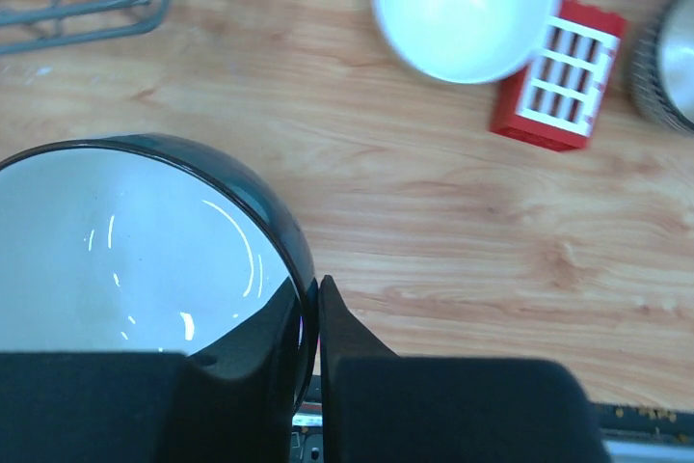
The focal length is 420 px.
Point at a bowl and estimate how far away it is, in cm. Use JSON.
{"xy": [467, 40], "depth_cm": 31.0}
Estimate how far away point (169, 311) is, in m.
0.157
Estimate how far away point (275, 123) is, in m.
0.319
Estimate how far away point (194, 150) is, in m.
0.129
